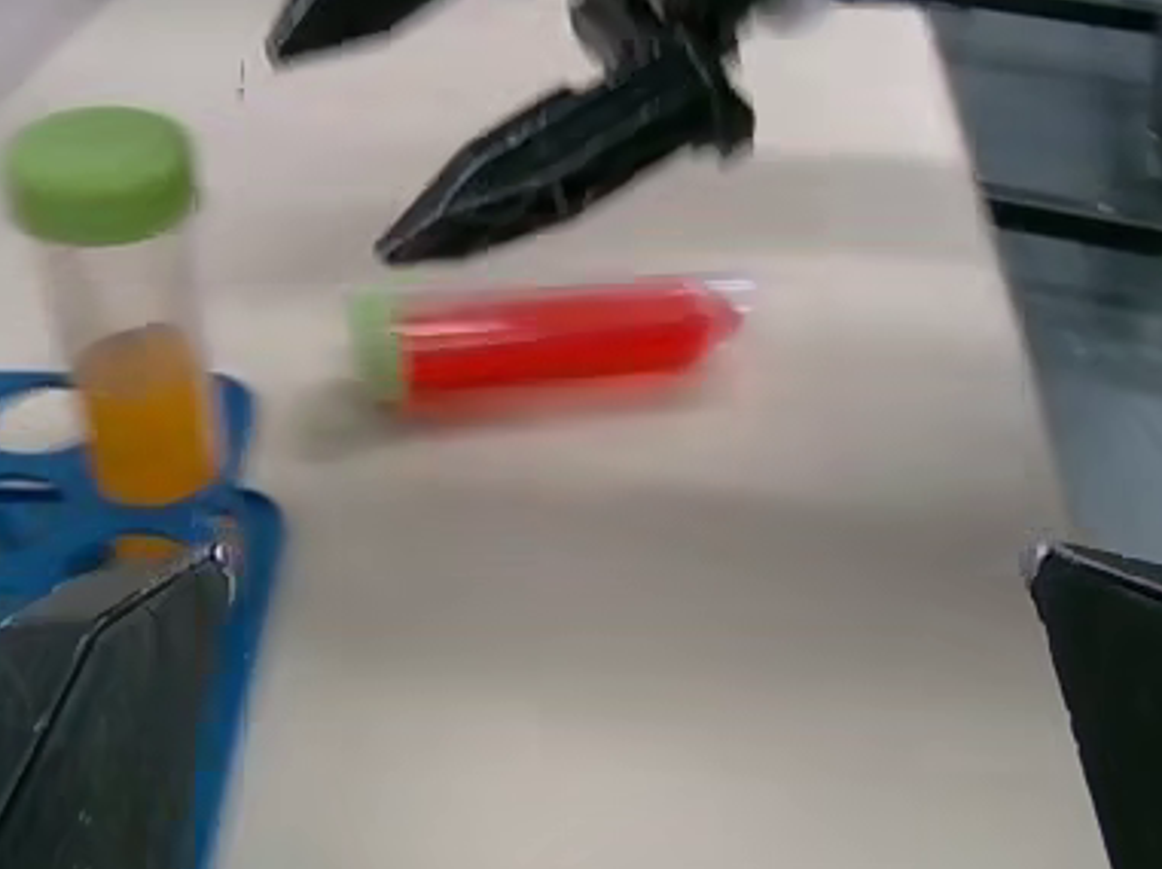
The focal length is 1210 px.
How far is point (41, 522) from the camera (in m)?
0.260
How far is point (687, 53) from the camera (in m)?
0.251
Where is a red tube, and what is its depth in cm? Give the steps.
Location: (431, 346)
Edges: (360, 354), (734, 330)
Apparent size = √((734 - 360)² + (354 - 330)²) = 375 px
Actual size ≈ 10.8 cm
Depth = focal length · actual size / apparent size = 1210 · 10.8 / 375 = 34.8 cm
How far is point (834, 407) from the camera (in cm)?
34.9
